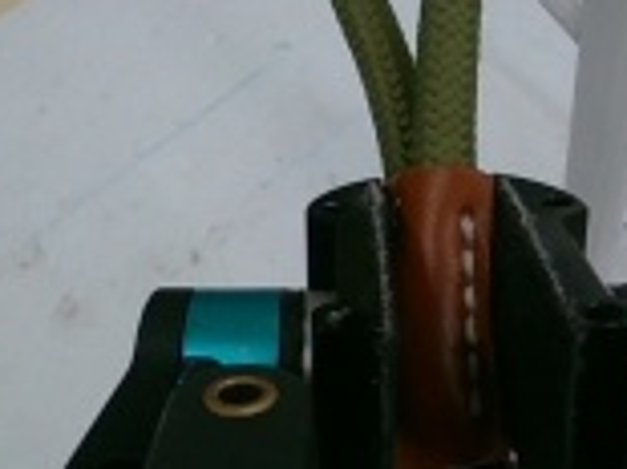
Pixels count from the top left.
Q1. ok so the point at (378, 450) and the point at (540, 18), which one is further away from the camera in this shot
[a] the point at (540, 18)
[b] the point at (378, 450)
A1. [a]

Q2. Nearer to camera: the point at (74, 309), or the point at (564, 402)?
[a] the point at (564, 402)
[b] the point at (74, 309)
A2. [a]

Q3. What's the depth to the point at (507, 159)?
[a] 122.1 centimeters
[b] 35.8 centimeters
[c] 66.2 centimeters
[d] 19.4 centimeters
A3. [b]

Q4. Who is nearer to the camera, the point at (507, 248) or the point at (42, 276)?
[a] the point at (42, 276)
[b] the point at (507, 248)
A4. [b]

